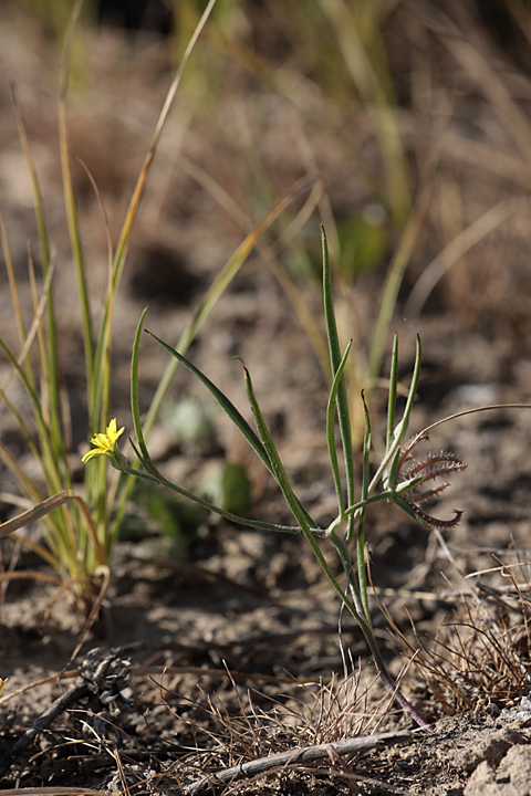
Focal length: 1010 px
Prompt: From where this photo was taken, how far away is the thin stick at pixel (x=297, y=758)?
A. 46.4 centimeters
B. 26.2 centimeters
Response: B

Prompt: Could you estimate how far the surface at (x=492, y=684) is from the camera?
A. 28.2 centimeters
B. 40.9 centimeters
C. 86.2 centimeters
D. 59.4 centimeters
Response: A

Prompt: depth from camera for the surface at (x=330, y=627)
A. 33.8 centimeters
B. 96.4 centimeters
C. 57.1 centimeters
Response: A

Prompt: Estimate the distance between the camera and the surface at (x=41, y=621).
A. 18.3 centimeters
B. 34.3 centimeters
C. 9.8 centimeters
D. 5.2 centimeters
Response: B

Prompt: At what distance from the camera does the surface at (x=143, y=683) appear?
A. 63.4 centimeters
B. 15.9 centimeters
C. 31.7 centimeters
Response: C

